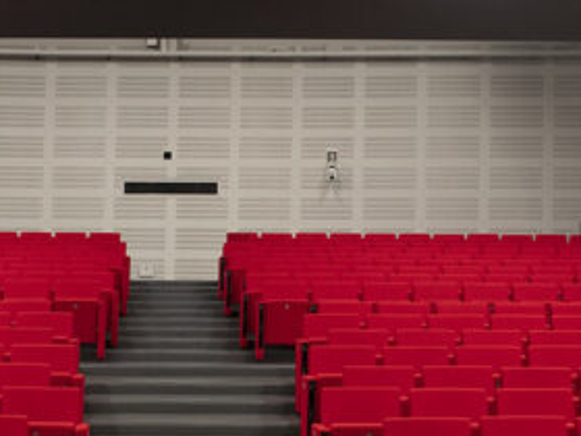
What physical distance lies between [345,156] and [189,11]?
329cm

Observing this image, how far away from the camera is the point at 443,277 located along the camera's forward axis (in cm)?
884

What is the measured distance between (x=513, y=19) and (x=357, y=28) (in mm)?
1574

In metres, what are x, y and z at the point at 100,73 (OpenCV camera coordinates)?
(-2.35, -1.76, 12.64)

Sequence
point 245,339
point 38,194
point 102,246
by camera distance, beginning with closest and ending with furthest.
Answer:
point 245,339, point 102,246, point 38,194

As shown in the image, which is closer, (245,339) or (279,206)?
(245,339)

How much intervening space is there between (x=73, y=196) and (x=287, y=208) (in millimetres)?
2639

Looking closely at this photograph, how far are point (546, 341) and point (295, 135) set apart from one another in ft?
22.5

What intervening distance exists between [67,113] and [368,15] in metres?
4.08

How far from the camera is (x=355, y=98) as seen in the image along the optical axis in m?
13.0

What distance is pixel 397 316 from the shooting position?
22.8 ft

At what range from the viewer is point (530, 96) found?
1327 centimetres

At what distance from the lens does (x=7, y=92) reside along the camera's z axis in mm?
12525

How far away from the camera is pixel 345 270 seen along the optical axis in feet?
29.6

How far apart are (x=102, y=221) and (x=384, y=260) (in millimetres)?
4108

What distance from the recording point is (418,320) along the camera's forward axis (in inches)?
272

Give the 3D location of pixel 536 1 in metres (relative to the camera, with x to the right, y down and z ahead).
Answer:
(2.42, -2.13, 10.85)

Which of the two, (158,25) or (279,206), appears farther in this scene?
(279,206)

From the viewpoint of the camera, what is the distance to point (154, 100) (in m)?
12.7

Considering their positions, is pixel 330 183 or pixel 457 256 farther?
pixel 330 183

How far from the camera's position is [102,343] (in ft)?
22.8

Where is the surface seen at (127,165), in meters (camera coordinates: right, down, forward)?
(-2.01, -0.65, 12.57)

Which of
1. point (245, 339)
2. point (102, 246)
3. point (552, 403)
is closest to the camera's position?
point (552, 403)
